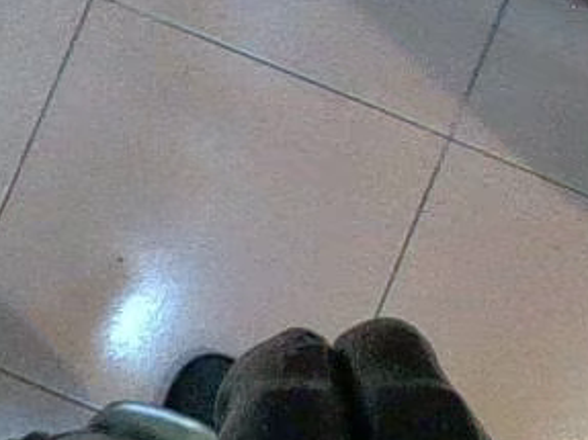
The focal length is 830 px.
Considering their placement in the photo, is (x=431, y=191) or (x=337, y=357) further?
(x=431, y=191)

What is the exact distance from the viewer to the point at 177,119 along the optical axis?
2.098 ft

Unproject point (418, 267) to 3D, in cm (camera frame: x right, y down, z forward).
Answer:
(9.4, 3.7, 63.4)

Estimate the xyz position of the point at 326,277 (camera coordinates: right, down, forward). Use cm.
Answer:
(2.4, 4.5, 63.0)

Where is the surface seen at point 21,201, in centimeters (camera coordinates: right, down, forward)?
(-21.1, -1.4, 62.8)

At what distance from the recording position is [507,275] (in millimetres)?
636

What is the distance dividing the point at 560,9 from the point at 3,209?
456mm

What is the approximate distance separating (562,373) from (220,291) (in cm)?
26.9

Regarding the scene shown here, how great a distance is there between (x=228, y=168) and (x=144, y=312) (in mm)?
127

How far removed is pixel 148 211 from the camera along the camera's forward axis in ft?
2.069

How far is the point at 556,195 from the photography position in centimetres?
64.5

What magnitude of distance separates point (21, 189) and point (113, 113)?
0.092 meters

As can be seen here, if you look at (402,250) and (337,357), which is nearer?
(337,357)

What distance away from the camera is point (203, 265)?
2.058 ft

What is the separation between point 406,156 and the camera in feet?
2.113

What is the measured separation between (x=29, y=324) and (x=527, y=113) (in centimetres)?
41.5

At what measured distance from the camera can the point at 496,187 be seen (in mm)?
644

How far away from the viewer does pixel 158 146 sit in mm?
636

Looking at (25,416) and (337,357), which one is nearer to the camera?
(337,357)

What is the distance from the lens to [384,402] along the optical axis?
0.071m

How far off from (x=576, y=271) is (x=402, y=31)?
227 millimetres
